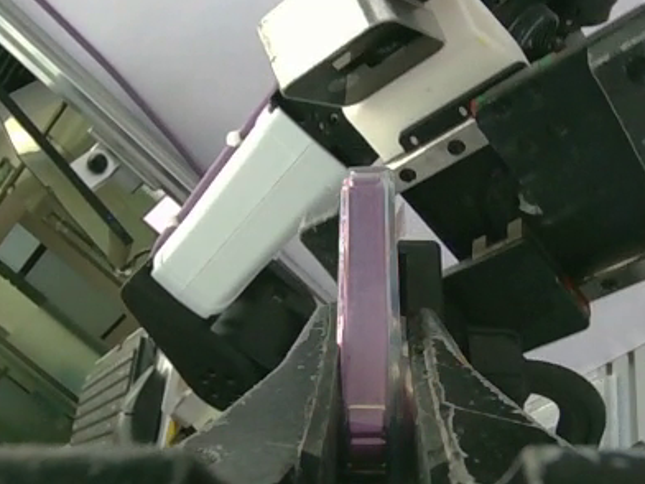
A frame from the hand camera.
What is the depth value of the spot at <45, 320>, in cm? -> 543 cm
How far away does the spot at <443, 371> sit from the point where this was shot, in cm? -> 10 cm
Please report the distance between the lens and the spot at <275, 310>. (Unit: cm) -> 51 cm
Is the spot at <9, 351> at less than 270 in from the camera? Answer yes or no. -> Yes
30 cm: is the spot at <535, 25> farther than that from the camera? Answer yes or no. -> No
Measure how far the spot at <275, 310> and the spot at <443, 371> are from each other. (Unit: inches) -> 16 in
